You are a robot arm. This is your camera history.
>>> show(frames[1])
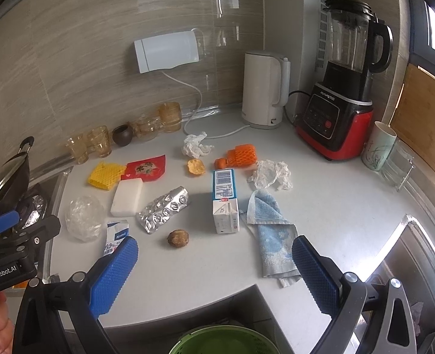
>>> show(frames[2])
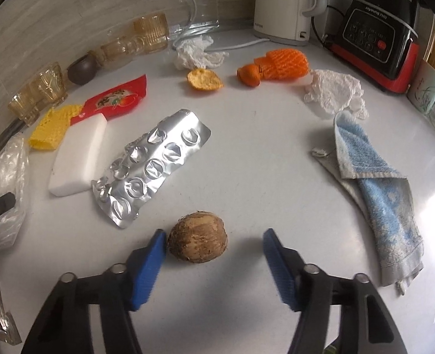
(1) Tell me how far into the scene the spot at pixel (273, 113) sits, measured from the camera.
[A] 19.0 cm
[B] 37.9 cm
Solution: A
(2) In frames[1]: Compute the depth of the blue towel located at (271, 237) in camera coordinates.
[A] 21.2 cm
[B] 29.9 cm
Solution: B
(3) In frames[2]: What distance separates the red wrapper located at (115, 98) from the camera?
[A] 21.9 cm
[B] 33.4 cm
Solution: A
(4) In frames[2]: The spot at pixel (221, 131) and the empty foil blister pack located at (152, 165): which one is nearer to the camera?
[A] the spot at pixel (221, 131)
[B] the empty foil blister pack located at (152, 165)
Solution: B
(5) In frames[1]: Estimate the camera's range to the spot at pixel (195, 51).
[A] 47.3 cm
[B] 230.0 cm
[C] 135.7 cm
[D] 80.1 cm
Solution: A
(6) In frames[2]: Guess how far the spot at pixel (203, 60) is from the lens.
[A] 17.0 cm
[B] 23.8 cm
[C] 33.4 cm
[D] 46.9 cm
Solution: B
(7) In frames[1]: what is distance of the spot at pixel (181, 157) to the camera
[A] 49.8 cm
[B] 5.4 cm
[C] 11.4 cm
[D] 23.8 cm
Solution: A
